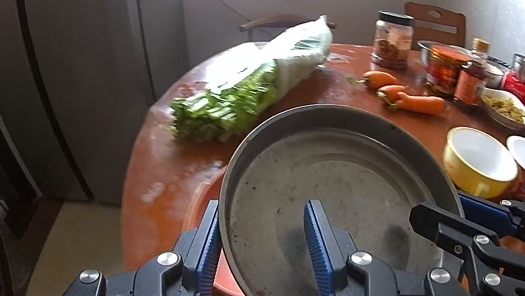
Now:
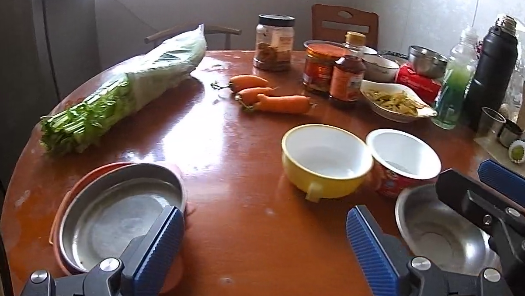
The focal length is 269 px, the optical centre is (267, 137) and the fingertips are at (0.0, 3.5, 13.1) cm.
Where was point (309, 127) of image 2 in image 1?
[463, 130]
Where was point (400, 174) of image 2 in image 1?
out of view
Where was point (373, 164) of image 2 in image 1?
[517, 168]
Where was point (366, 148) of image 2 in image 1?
[507, 153]
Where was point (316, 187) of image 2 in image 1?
[485, 187]
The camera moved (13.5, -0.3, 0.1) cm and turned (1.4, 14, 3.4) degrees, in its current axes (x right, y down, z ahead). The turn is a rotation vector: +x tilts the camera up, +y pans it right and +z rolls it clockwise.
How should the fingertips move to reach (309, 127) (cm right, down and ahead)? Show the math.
Same point in image 1: (463, 130)
Lens distortion: too large to triangulate
Depth ≈ 35.9 cm
Right of the camera = (x - centre x) × depth / focal length = (309 - 267) × 35.9 / 269 = 5.6 cm
Down from the camera = (y - centre y) × depth / focal length = (127 - 137) × 35.9 / 269 = -1.3 cm
Offset = (right, down, depth) - fingertips = (5.6, -1.3, 35.9) - (0.0, 3.5, 13.1) = (5.6, -4.8, 22.8) cm
Between the fingers? no
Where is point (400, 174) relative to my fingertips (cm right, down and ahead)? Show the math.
Same point in image 1: out of view, so can't triangulate
Depth ≈ 28.2 cm
Right of the camera ≈ 15.4 cm
Down from the camera ≈ 4.3 cm
Offset = (right, down, depth) - fingertips = (15.4, 4.3, 28.2) - (0.0, 3.5, 13.1) = (15.4, 0.8, 15.1) cm
Between the fingers? no
